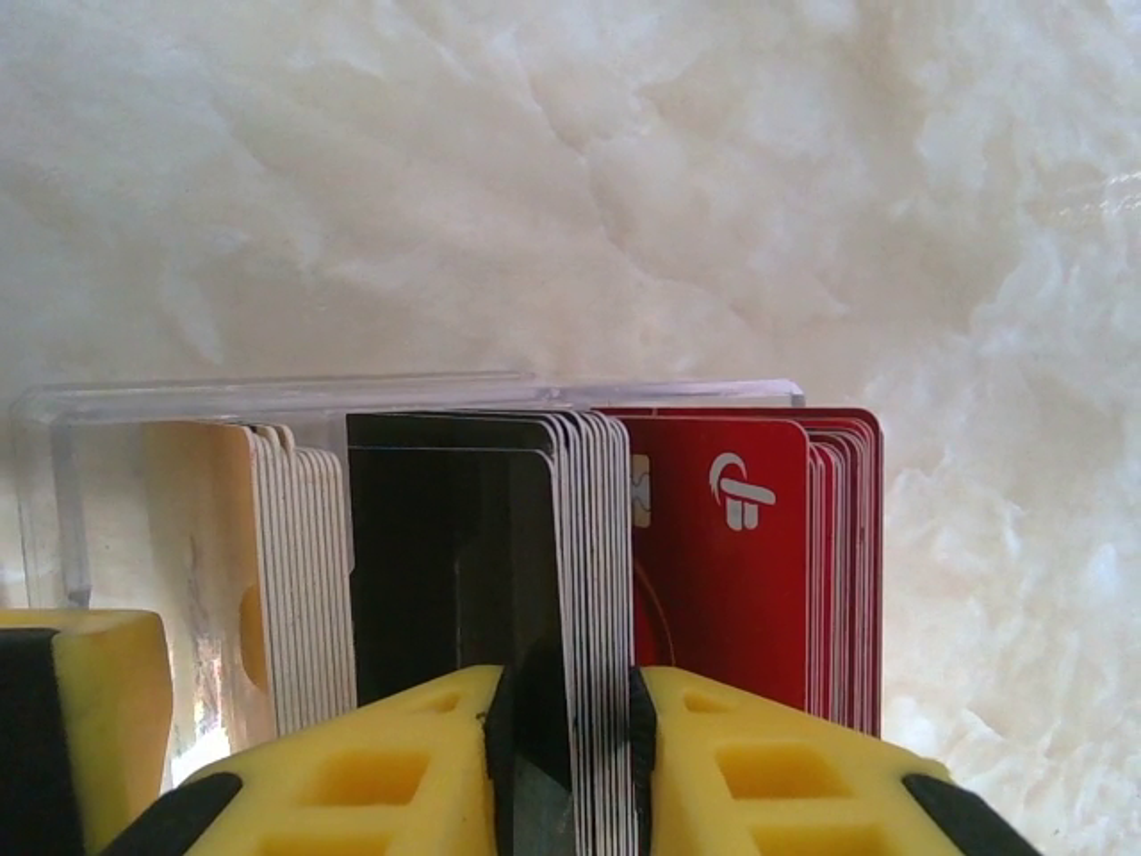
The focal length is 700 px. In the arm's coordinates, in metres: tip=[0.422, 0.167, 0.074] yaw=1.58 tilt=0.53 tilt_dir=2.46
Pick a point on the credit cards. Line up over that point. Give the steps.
Credit cards: pixel (714, 535)
Spot straight below the gripper: (575, 700)
Offset right in the image ≈ 0.018 m
Offset up in the image ≈ 0.021 m
Image right, in the arm's axes = (cos(yaw), sin(yaw)) = (cos(1.58), sin(1.58)) = (-0.009, 1.000)
Image up, in the arm's axes = (-sin(yaw), cos(yaw)) = (-1.000, -0.009)
Move = offset right × image right + offset up × image up = 0.018 × (-0.009, 1.000) + 0.021 × (-1.000, -0.009) = (-0.021, 0.018) m
Target = tip + move = (0.422, 0.167) + (-0.021, 0.018) = (0.401, 0.185) m
Distance to move = √((-0.021)² + 0.018²) = 0.028 m
Lined up to begin with (within 0.02 m)? 0.028 ≥ 0.02, so no
